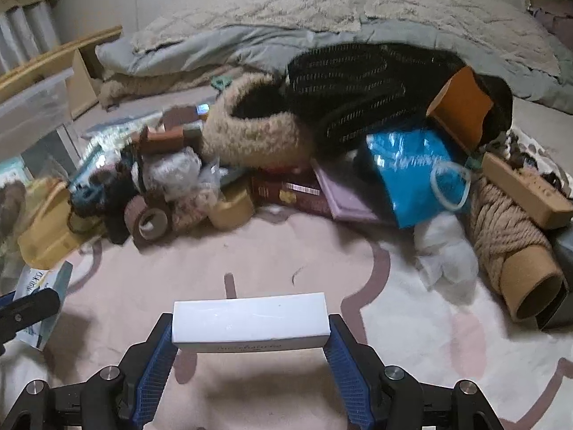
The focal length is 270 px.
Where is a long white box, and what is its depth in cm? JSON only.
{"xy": [275, 322], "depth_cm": 10.2}
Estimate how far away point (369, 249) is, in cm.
18.0
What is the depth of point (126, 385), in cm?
6.8
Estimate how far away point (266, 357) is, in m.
0.147
